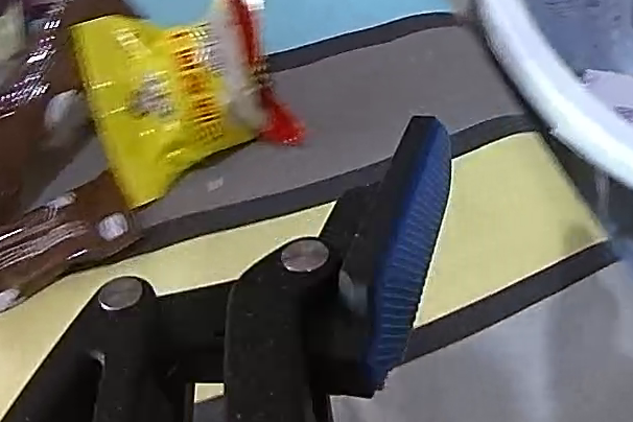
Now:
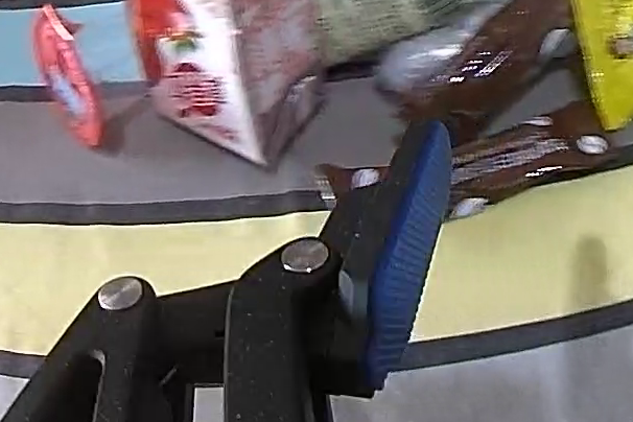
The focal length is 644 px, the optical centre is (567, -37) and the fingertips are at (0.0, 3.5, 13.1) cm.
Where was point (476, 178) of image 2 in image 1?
[0, 270]
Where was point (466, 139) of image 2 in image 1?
out of view
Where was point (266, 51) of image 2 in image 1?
out of view
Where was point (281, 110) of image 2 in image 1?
out of view
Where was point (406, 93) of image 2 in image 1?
out of view
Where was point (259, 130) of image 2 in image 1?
out of view
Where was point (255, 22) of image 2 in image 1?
out of view
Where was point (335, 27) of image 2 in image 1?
out of view
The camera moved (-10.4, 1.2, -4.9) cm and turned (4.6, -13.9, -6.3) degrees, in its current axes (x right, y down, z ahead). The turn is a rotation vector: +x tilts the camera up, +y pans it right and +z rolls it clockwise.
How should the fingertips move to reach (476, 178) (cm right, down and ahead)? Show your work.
Match in image 1: (0, 270)
Lens distortion: too large to triangulate
Estimated depth ≈ 18.2 cm
Right of the camera ≈ -2.7 cm
Down from the camera ≈ 6.3 cm
Offset = (right, down, depth) − fingertips = (-2.7, 6.3, 18.2) − (0.0, 3.5, 13.1) = (-2.7, 2.8, 5.1) cm
If I closed now, would that point be between the fingertips? no
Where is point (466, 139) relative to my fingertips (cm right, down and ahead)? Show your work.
Match in image 1: out of view, so can't triangulate
Estimated depth ≈ 19.3 cm
Right of the camera ≈ -3.1 cm
Down from the camera ≈ 5.5 cm
Offset = (right, down, depth) − fingertips = (-3.1, 5.5, 19.3) − (0.0, 3.5, 13.1) = (-3.1, 2.0, 6.2) cm
If I closed now, would that point be between the fingertips? no
